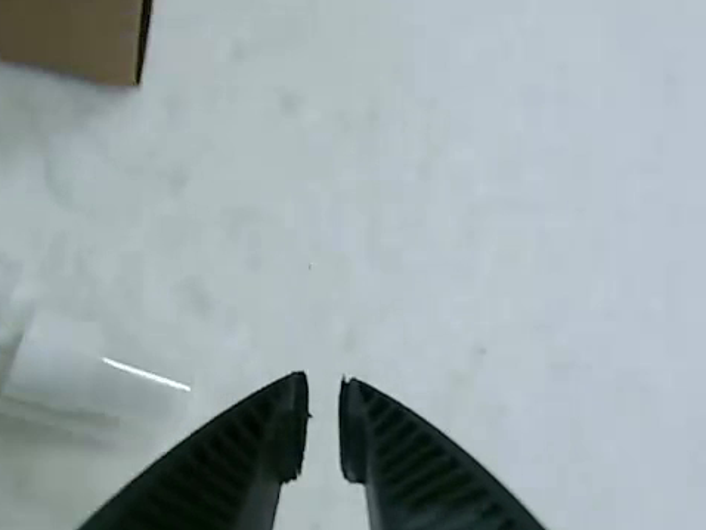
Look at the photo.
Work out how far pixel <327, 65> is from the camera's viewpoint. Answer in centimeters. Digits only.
23.5
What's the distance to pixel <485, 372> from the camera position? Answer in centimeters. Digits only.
22.2
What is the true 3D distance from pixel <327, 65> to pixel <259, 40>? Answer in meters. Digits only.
0.025
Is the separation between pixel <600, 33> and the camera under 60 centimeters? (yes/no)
yes
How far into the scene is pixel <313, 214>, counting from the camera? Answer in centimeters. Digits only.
21.5
